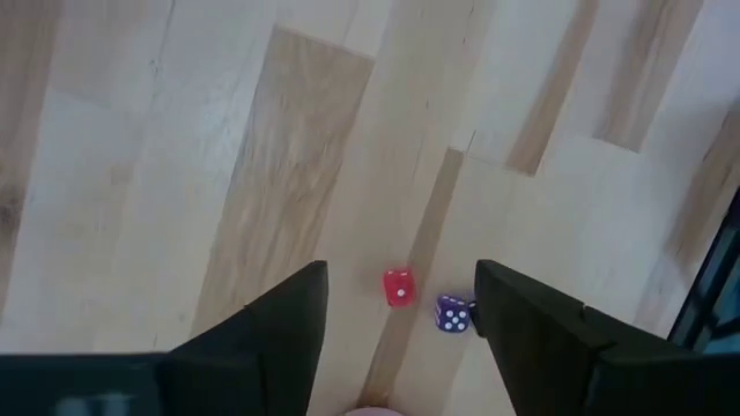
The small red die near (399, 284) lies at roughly 7 in from the camera.
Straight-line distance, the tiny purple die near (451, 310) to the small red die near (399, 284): 1 in.
